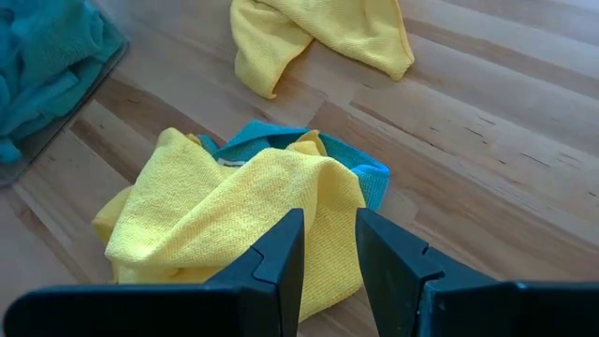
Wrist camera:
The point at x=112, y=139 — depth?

32.7 cm.

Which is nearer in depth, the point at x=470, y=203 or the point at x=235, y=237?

The point at x=235, y=237.

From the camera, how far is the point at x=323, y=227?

20.6 cm.

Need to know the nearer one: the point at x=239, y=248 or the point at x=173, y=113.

The point at x=239, y=248.

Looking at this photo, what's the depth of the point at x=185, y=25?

35.7 cm.

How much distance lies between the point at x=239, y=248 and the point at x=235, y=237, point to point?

0.8 cm.

